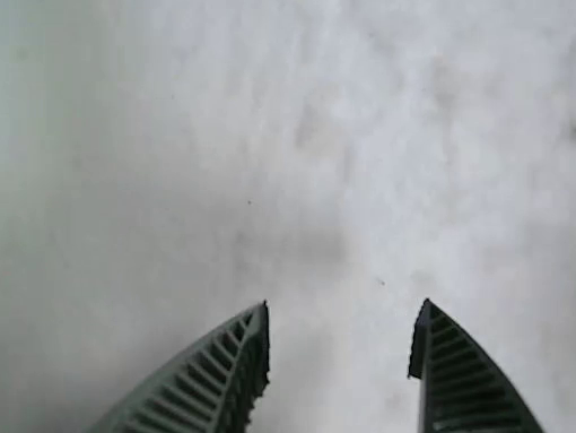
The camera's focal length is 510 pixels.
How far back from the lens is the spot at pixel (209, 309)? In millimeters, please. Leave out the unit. 145
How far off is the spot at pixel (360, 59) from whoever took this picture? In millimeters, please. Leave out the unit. 135
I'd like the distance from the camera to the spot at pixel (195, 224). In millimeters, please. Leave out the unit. 143
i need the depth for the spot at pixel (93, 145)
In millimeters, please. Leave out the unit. 145
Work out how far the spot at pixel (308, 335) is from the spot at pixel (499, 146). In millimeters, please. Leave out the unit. 71
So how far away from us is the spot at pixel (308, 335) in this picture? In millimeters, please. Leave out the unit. 142
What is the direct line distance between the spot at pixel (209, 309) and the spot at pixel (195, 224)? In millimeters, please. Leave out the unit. 24
